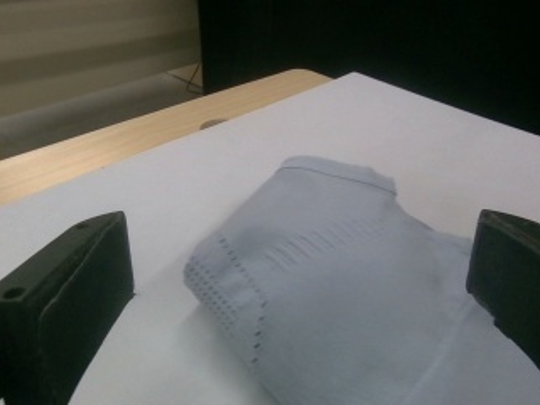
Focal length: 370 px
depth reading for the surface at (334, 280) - 170mm.
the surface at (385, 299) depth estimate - 171mm.
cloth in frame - Yes.
